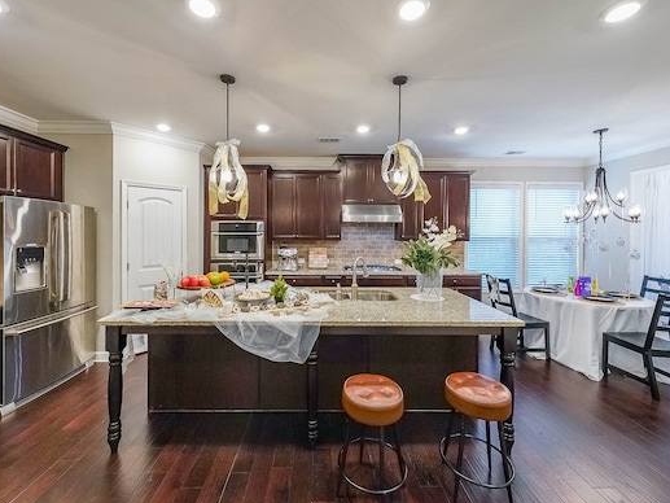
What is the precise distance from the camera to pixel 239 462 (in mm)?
2123

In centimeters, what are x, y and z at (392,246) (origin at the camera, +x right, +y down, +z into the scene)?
(91, -8, 544)

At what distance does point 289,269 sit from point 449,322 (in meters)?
3.07

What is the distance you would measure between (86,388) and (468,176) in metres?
5.45

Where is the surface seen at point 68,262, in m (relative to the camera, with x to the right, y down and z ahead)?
(-2.63, 0.11, 3.12)

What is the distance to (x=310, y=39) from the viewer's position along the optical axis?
6.99ft

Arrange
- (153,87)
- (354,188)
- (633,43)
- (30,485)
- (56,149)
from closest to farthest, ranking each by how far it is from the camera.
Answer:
(30,485)
(633,43)
(153,87)
(56,149)
(354,188)

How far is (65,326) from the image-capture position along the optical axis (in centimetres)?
312

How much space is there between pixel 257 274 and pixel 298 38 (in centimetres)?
309

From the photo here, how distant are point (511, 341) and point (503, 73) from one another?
2.05 m

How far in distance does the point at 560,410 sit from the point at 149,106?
4.64m

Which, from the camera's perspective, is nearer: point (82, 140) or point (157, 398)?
point (157, 398)

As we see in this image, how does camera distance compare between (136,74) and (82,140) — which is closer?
(136,74)

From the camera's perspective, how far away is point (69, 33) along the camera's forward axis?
1992 mm

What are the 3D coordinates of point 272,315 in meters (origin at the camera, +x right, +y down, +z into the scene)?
(-0.42, 0.43, 2.20)

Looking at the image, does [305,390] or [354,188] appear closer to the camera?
[305,390]

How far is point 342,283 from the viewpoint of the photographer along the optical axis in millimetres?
4726

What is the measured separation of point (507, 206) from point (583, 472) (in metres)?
4.33

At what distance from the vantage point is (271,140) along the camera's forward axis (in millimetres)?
4416

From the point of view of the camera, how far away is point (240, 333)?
2085mm

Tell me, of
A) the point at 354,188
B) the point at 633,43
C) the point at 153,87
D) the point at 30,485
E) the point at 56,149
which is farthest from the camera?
the point at 354,188

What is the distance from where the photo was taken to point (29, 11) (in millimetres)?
1784

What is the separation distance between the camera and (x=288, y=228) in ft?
16.3
